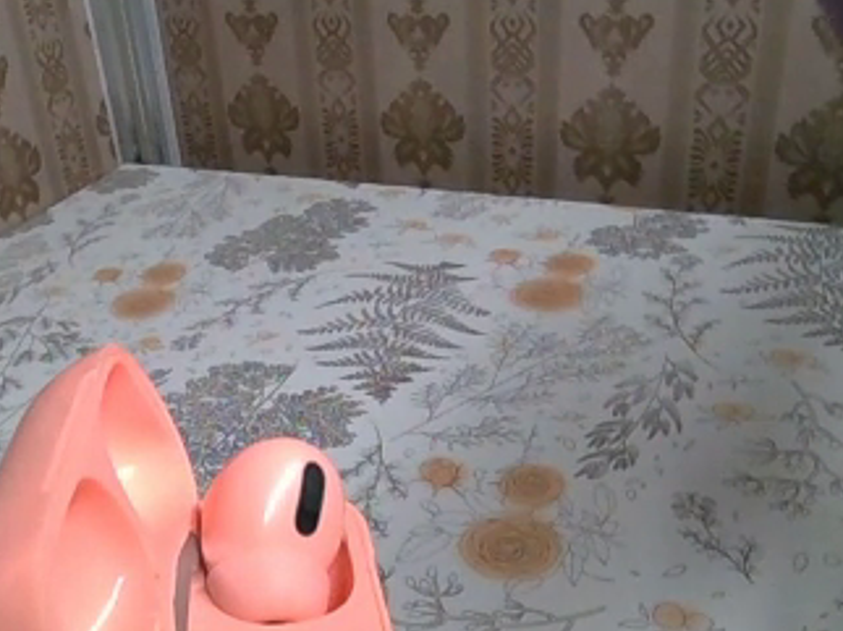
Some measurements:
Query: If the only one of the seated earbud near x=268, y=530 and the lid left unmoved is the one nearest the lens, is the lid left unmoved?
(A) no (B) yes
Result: (B)
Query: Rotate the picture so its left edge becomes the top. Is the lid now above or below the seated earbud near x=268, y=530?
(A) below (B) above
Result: (B)
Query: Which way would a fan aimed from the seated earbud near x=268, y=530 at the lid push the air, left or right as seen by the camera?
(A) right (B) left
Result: (B)
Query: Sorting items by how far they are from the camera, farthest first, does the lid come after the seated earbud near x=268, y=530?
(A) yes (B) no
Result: (A)
